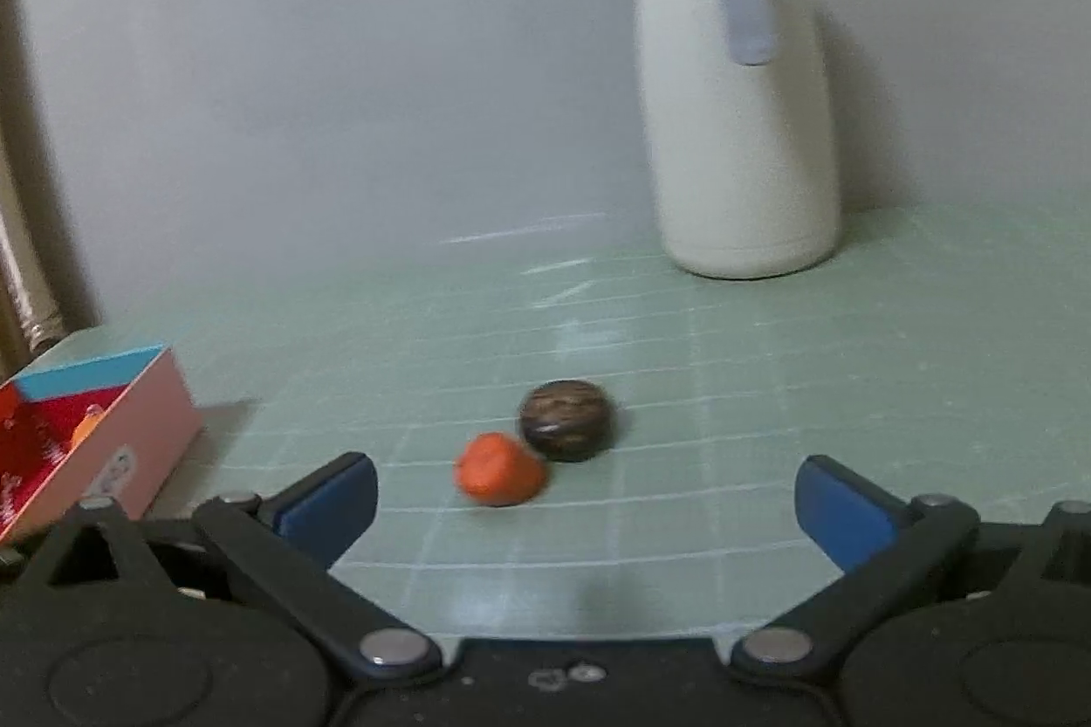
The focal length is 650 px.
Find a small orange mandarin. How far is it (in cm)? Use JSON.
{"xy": [500, 469], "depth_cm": 24.3}
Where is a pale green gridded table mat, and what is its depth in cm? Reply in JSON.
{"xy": [954, 395], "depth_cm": 25.3}
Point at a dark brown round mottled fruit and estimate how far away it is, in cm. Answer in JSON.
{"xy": [566, 419], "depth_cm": 26.5}
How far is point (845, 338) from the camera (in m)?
0.321
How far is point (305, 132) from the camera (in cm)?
54.2
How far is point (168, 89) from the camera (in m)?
0.540
